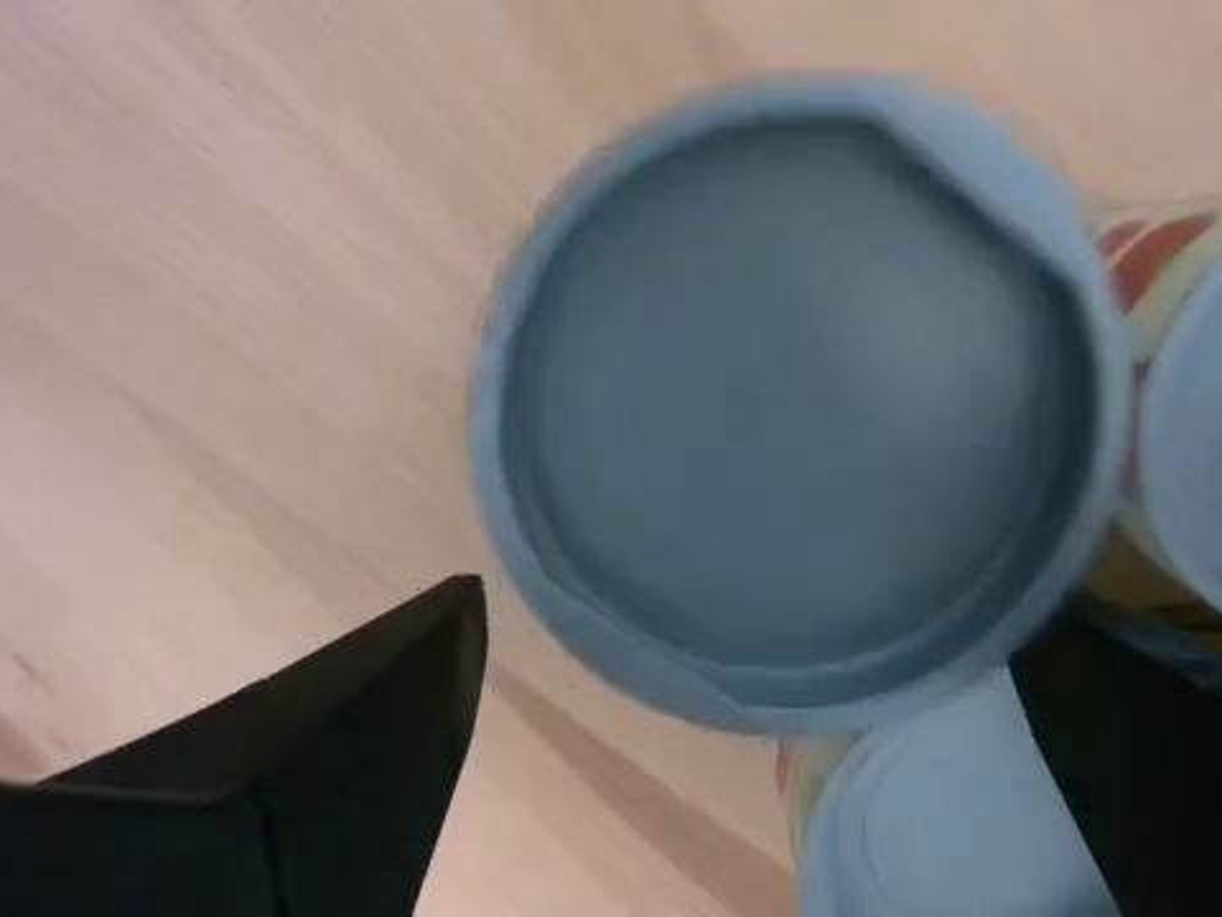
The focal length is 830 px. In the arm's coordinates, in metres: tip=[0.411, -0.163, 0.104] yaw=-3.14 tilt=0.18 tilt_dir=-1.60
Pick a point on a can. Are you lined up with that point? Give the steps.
Can: at (800, 419)
Spot straight below the gripper: (758, 605)
Gap right in the picture: about 0.003 m
Gap up in the picture: about 0.027 m
Picture right, in the arm's axes = (cos(yaw), sin(yaw)) = (cos(-3.14), sin(-3.14)) = (-1.000, -0.002)
Picture up, in the arm's axes = (-sin(yaw), cos(yaw)) = (0.002, -1.000)
Move = gap right * picture right + gap up * picture up = 0.003 * (-1.000, -0.002) + 0.027 * (0.002, -1.000) = (-0.003, -0.027) m
Target = tip + move = (0.411, -0.163) + (-0.003, -0.027) = (0.408, -0.190) m
Distance to move = sqrt((-0.003)^2 + (-0.027)^2) = 0.027 m
Lined up (within 0.02 m)? 0.027 >= 0.02, so no
